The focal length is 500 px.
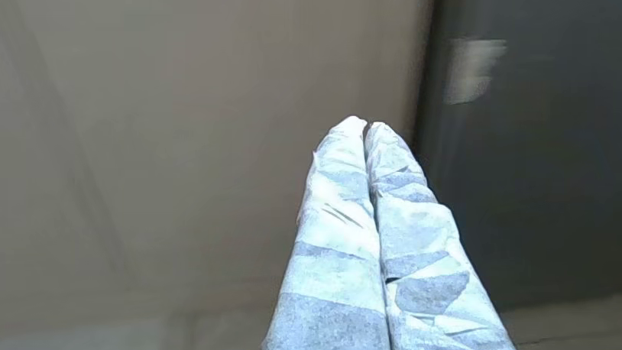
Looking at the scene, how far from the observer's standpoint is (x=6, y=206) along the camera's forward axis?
84.0cm

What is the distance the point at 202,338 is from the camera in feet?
3.53

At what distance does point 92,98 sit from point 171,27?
166 millimetres

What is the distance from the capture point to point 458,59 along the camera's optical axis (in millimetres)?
659

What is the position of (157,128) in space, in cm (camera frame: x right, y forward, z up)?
(-23.3, 76.3, 7.1)

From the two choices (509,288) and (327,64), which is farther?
(509,288)

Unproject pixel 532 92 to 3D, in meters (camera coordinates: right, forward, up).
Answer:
(0.303, 0.685, 0.113)

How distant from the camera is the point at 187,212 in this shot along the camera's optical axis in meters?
0.90

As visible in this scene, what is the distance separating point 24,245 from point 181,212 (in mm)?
292

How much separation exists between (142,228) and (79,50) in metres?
0.36

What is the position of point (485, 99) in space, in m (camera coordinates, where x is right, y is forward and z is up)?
(0.237, 0.685, 0.103)

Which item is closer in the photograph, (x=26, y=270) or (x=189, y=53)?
(x=189, y=53)

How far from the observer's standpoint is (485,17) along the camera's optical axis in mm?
595

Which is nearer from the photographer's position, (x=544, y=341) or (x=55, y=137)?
(x=55, y=137)

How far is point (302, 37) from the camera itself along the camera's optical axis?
0.69m

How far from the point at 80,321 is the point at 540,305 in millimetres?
1006

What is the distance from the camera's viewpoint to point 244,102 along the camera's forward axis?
0.75 metres

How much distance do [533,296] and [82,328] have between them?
0.97 meters

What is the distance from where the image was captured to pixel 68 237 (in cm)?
90.9

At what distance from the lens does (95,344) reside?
1069 millimetres

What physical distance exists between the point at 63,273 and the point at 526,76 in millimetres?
888
